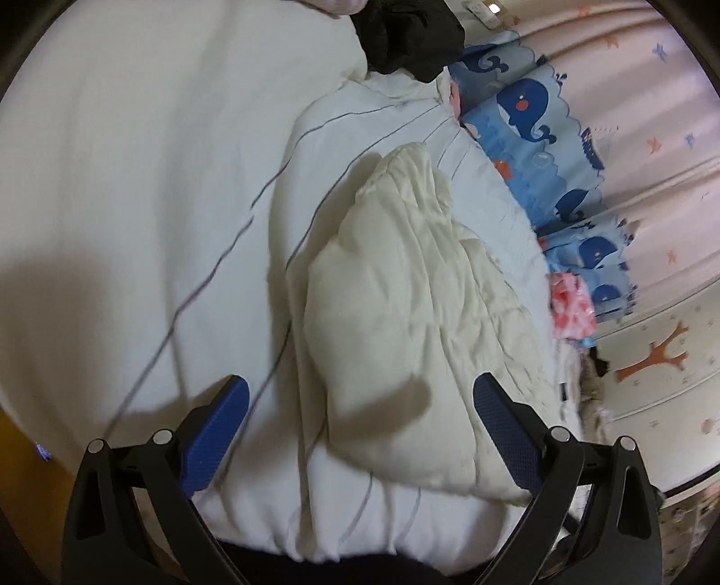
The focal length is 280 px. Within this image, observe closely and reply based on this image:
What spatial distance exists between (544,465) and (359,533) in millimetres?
122

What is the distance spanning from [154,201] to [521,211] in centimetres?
111.2

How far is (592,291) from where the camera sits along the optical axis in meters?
1.138

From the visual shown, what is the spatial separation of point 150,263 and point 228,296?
0.038m

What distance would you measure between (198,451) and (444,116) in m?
0.920

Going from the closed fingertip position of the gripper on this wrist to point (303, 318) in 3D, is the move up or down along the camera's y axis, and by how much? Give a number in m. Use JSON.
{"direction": "up", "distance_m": 0.026}

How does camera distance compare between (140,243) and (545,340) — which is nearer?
(140,243)

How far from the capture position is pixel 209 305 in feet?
0.334

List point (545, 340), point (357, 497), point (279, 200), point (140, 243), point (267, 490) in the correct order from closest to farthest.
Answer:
1. point (140, 243)
2. point (267, 490)
3. point (357, 497)
4. point (279, 200)
5. point (545, 340)

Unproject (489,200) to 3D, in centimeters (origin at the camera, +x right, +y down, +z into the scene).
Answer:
(37.3, -29.0, 69.8)

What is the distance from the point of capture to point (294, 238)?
154mm

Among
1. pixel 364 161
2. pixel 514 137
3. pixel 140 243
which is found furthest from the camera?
pixel 514 137

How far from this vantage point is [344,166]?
238 millimetres

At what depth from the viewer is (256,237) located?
13.1cm

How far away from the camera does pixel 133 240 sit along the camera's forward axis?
77mm

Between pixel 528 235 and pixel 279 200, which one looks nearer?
pixel 279 200

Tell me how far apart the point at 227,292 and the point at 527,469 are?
0.132 meters

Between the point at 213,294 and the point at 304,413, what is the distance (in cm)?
7.1

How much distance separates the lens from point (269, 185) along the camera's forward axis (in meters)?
0.147

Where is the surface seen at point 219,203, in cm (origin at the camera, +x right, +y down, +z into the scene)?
(-6.4, -4.5, 10.9)

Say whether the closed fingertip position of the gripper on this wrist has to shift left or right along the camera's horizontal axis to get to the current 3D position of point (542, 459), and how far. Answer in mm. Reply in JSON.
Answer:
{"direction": "right", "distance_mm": 54}

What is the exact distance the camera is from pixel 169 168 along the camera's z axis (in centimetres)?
8.5

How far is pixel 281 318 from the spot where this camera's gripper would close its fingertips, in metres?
0.047

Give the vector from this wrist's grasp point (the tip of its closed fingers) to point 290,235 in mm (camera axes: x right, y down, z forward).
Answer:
(-40, -72, 21)

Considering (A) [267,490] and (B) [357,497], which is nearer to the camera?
(A) [267,490]

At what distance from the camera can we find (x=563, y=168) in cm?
81.2

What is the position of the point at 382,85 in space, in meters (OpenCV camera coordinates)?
(0.050, -0.483, 0.479)
